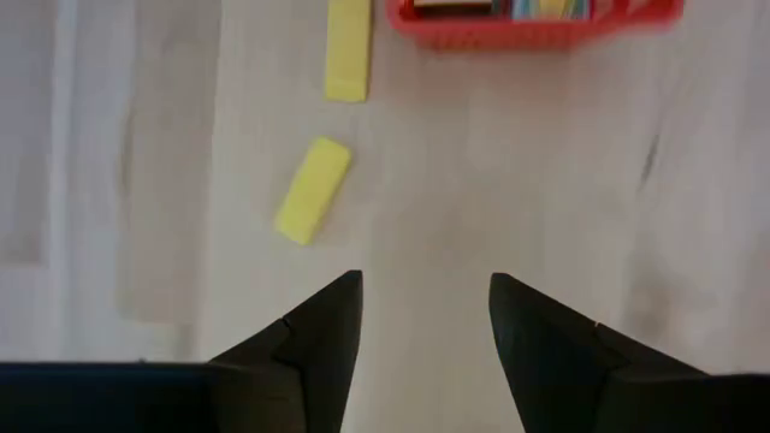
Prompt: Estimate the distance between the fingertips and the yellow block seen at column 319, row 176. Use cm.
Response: Roughly 11.7 cm.

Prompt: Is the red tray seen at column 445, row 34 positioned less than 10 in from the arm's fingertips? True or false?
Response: True

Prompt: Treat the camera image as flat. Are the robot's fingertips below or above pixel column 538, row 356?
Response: Above.

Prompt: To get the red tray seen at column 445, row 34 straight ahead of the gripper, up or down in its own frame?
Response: Up.

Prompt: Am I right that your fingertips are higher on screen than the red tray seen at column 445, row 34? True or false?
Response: False.

